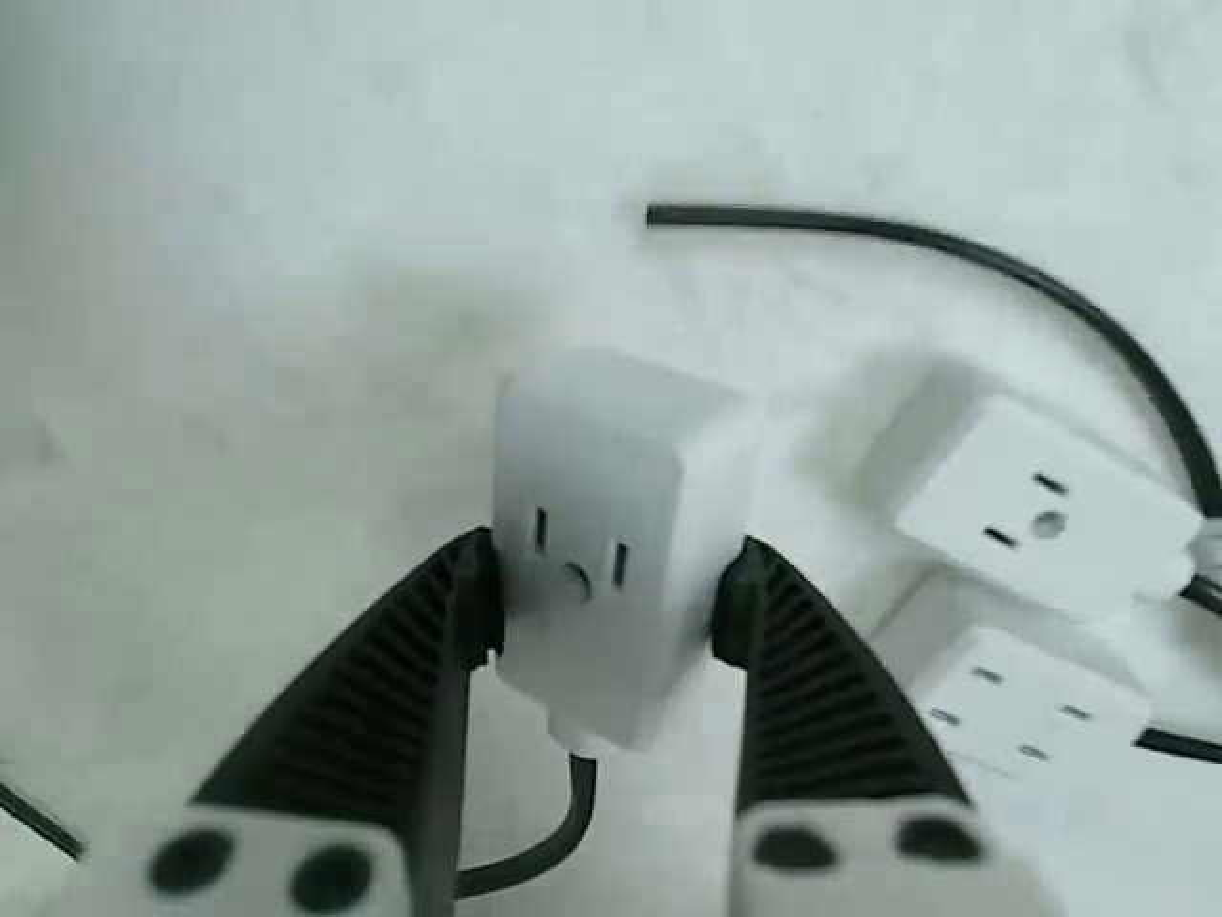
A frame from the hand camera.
Looking at the picture, what's the actual width of the plug at (1024, 501)? (in meters) Tell me briefly.
Something like 0.031 meters.
How big is the plug at (1024, 501) along its longest side? (in meters) Tell me briefly.
0.059 meters.
